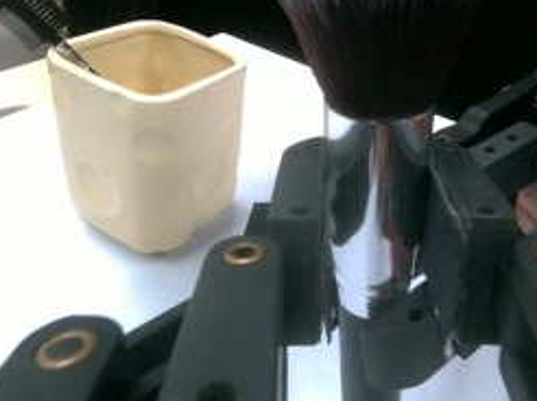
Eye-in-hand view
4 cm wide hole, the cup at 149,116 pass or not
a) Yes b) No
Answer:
b
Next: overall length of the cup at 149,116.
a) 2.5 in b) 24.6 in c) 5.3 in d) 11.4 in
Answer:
c
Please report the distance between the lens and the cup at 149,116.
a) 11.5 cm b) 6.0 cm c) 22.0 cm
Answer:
c
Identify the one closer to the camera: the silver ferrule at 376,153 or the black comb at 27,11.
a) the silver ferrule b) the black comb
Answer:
a
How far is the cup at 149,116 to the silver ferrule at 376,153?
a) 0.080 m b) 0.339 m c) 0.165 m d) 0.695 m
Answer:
c
